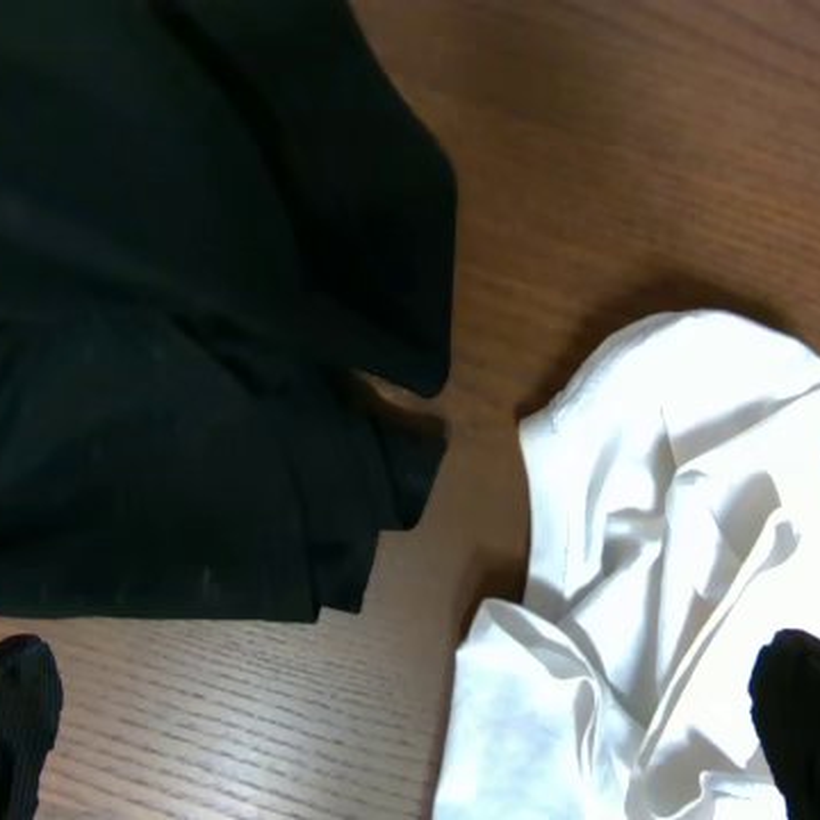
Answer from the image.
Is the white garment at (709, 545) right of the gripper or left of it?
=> right
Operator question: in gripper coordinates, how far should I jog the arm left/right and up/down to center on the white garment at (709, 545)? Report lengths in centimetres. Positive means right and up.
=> 12.1, -10.6
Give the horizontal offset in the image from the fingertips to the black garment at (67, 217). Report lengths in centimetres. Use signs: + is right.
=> -11.3
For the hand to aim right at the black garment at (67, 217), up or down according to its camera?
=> up
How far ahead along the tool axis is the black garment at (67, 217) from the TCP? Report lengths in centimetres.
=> 17.7
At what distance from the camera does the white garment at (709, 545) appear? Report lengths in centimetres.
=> 29.5
